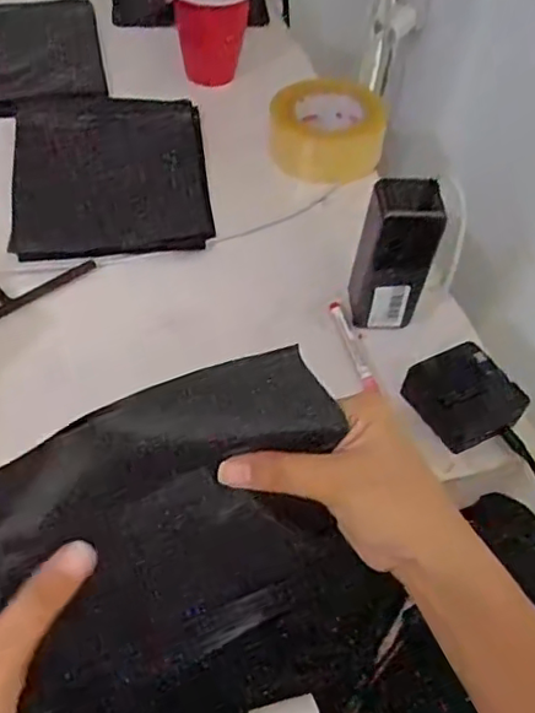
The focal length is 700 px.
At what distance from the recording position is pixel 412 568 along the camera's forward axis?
32.9 cm

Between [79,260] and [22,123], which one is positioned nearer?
[79,260]

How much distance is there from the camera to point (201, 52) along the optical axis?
905mm

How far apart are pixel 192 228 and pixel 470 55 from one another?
1.659 ft

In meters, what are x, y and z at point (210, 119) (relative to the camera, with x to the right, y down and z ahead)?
(-0.069, -0.278, 0.863)

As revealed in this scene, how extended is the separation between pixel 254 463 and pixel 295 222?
47.9cm

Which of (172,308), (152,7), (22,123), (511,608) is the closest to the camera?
(511,608)

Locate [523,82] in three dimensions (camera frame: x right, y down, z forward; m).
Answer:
(0.313, -0.334, 0.929)

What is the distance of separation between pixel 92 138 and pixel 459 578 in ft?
2.16

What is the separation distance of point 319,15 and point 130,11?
15.96 inches

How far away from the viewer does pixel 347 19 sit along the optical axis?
4.204ft

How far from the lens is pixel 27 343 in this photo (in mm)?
608

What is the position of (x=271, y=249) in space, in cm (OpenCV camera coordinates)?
(0.3, -10.6, 72.7)

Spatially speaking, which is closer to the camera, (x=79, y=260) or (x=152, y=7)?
(x=79, y=260)

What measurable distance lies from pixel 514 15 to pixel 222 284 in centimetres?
52.8

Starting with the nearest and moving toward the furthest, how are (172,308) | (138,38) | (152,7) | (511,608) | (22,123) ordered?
(511,608) < (172,308) < (22,123) < (138,38) < (152,7)

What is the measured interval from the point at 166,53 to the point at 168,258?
0.36 metres

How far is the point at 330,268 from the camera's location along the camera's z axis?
0.70 metres

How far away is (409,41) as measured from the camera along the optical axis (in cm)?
107.3

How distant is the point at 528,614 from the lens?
333 millimetres

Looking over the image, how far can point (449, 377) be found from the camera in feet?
1.96

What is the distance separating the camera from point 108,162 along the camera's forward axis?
77.5 cm

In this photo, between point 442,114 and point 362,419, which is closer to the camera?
point 362,419
